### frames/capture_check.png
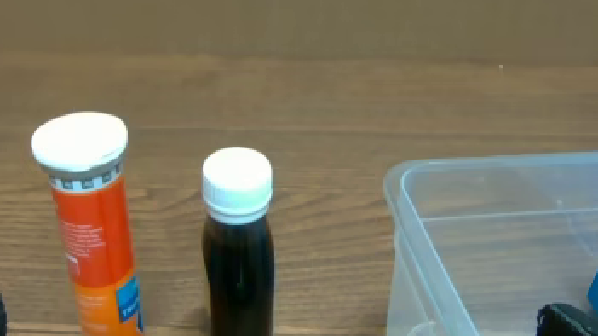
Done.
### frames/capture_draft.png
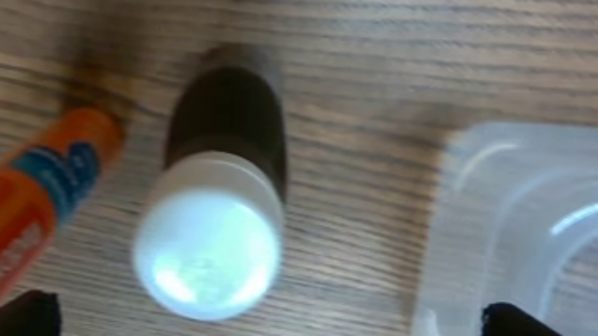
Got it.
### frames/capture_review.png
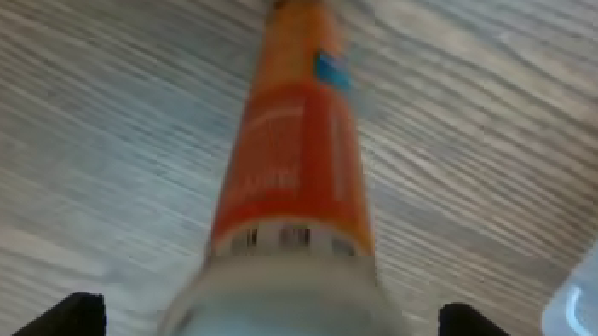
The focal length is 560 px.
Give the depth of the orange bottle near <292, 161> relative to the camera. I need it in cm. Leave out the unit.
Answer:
9
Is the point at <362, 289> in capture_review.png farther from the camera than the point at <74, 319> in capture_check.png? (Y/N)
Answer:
N
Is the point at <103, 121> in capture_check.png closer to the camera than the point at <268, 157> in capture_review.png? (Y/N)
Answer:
N
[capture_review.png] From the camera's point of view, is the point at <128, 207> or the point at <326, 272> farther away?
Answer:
point at <128, 207>
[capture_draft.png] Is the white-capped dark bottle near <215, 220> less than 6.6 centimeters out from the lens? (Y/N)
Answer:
N
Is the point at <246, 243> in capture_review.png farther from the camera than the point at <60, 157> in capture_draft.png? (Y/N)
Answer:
N
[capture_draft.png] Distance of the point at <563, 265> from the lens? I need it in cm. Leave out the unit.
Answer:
24
